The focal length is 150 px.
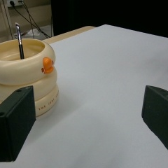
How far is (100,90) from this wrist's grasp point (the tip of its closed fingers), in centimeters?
18.6

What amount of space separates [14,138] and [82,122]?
0.550 feet

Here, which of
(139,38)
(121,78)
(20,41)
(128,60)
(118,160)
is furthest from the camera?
(139,38)

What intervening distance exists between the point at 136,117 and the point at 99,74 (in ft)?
0.44

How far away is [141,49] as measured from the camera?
458 mm

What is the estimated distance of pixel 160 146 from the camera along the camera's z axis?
20.5 centimetres

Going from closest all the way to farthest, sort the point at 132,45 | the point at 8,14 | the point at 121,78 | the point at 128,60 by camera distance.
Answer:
the point at 121,78 < the point at 128,60 < the point at 132,45 < the point at 8,14

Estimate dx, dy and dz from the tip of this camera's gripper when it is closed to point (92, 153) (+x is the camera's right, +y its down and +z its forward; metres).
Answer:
(0.007, 0.080, 0.080)

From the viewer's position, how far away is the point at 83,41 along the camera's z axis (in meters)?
0.52

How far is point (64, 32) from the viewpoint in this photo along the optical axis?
5.097 feet

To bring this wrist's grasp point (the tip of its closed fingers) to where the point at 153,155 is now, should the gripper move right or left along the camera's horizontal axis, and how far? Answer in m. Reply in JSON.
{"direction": "right", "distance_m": 0.083}

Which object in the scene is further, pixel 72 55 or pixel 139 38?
pixel 139 38

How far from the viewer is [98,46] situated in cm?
47.6

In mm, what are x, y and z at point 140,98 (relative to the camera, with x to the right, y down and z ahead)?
(103, 26, 284)

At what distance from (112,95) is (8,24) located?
159.2cm

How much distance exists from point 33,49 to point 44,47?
0.113 ft

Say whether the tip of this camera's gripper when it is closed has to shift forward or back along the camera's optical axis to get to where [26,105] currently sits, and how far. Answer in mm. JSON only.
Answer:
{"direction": "back", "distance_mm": 28}

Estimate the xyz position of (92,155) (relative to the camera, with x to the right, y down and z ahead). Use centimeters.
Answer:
(1.0, 9.0, 19.1)

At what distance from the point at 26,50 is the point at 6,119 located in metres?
0.22

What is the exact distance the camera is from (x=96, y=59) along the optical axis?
1.332 feet

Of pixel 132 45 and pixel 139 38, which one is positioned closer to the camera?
pixel 132 45

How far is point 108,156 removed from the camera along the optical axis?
0.19 meters

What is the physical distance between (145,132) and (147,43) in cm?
36.4

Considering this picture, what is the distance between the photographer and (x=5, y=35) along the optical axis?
1.55 metres

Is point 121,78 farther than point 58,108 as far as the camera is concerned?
Yes

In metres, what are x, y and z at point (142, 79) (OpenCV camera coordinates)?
(0.126, -0.010, 0.333)

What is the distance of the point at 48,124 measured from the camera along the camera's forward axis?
22.7 cm
